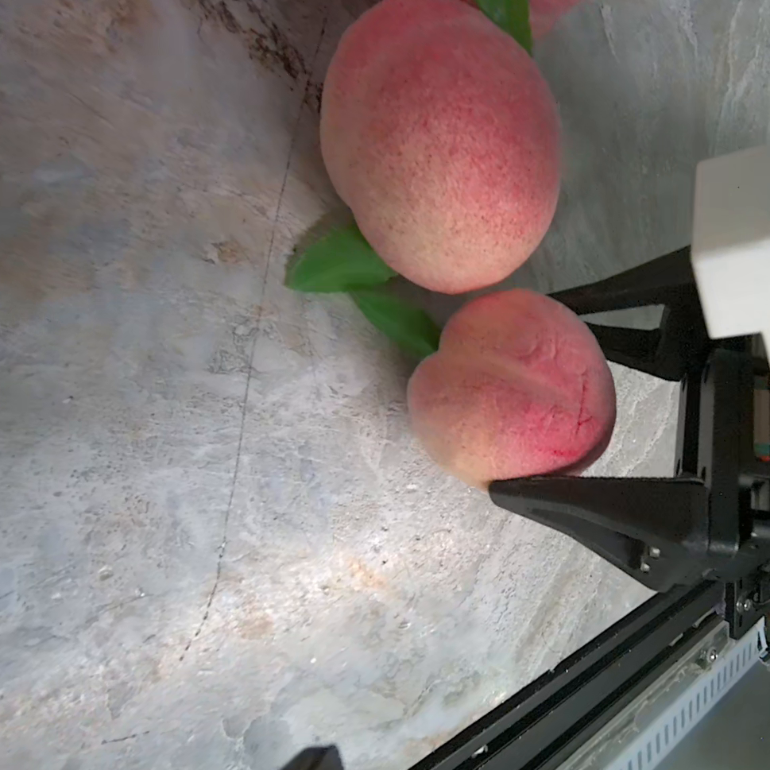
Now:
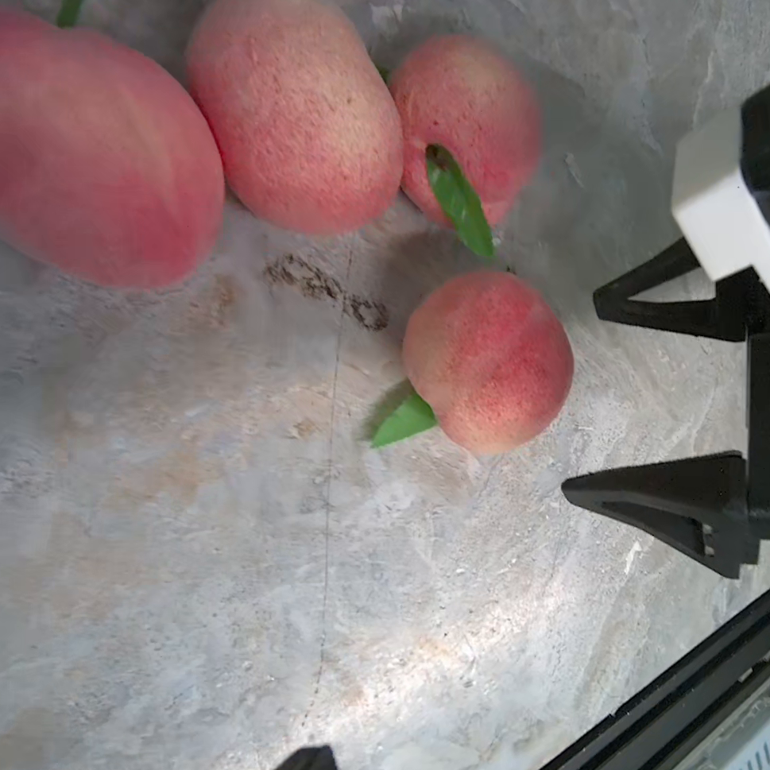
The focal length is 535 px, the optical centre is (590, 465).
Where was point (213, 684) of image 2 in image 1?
[46, 593]
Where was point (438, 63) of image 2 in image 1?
out of view
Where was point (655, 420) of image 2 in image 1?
hidden
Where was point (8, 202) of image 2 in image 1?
out of view
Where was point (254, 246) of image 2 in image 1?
out of view
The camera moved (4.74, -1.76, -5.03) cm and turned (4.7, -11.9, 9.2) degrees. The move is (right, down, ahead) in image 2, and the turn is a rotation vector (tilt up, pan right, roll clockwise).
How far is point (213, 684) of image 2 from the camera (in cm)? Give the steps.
In image 1: (46, 593)
Lens distortion: small, but non-square pixels can throw off triangulation
Depth by eye ≈ 23.3 cm
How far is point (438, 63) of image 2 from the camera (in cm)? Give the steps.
In image 1: out of view, so can't triangulate
Depth by eye ≈ 23.0 cm
